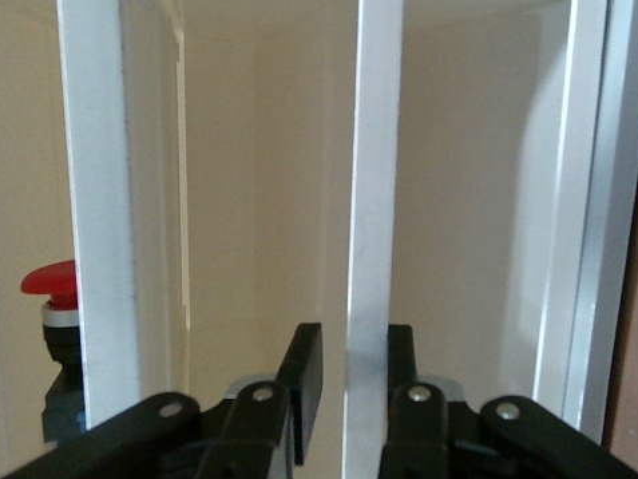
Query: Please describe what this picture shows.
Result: The picture shows a black robotic gripper with two fingers in front of pale upright panels and posts, with a red-topped object partly visible at the left.
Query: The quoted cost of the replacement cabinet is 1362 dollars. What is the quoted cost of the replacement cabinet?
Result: The quoted cost of the replacement cabinet is 1362 dollars.
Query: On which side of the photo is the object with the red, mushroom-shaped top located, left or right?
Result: Left
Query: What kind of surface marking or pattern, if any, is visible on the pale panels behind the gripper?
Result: The panels appear plain, with only soft shadows across them.
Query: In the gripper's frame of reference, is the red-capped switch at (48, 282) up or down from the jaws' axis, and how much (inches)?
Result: up 1.1
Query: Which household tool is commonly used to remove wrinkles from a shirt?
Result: A clothes iron
